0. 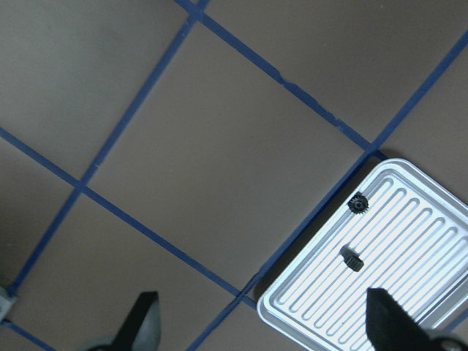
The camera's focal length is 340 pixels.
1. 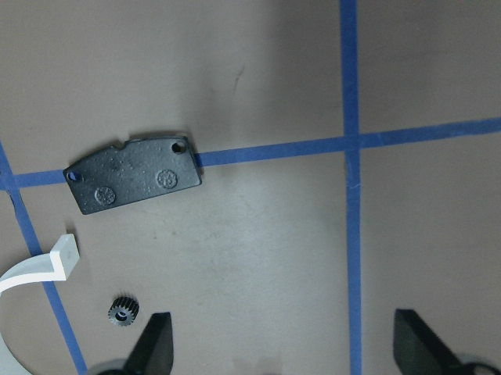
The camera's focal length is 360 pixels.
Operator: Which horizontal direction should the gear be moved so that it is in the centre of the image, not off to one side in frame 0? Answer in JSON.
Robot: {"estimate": "left"}
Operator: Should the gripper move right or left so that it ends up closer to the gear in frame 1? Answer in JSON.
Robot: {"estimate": "left"}
